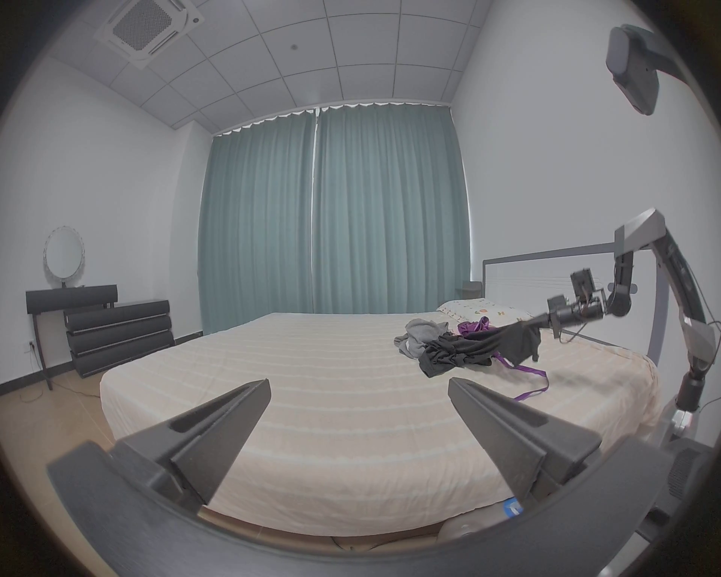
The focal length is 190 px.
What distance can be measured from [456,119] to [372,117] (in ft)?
3.332

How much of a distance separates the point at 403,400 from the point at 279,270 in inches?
75.89

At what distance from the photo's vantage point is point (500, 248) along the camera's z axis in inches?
53.70

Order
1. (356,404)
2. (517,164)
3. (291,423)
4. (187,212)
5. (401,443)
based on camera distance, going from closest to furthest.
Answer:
(401,443) → (291,423) → (356,404) → (517,164) → (187,212)

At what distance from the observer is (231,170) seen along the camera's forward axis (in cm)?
201.1

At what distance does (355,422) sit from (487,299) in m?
1.605

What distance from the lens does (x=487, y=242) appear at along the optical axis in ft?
5.096

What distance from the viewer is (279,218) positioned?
1995 millimetres

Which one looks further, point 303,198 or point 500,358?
point 303,198

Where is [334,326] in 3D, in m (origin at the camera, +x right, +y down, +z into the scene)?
(-0.169, 0.249, 1.249)

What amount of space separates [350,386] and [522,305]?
1253mm

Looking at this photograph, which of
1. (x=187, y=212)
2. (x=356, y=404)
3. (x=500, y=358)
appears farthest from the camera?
(x=187, y=212)

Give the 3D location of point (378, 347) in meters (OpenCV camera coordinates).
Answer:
(0.081, 0.263, 0.840)

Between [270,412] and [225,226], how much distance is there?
96.50 inches

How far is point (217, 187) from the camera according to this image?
203.7 cm

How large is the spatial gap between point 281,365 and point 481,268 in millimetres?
1849

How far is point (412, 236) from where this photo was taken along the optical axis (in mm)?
1923

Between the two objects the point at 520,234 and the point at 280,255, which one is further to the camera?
the point at 280,255

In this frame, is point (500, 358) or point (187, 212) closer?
point (500, 358)

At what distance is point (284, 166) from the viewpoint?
1.956 meters

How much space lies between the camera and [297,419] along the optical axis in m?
0.377

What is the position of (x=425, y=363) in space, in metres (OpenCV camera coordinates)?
(0.221, 0.252, 0.613)

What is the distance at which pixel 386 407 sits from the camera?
42.3 centimetres
